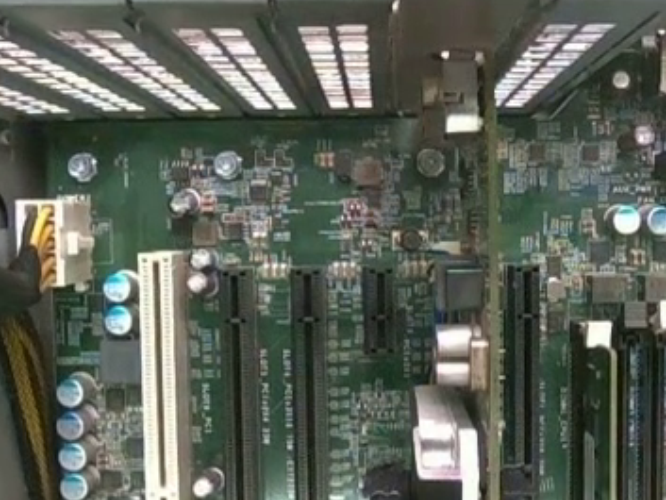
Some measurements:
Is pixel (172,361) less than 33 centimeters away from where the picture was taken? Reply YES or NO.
YES
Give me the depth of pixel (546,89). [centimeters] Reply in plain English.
Along the camera's viewing axis, pixel (546,89) is 17.8 centimeters out.
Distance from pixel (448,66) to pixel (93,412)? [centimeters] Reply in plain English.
The direct distance between pixel (93,412) and pixel (448,66) works out to 14.6 centimeters.
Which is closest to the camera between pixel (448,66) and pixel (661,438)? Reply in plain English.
Pixel (448,66) and pixel (661,438) differ in depth, and the closer of them is pixel (448,66).
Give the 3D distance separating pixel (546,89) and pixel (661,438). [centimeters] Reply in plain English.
The real-world distance between pixel (546,89) and pixel (661,438) is approximately 11.0 centimeters.
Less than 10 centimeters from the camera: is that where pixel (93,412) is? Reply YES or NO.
NO
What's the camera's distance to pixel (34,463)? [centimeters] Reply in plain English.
The distance between the camera and pixel (34,463) comes out to 21.7 centimeters.
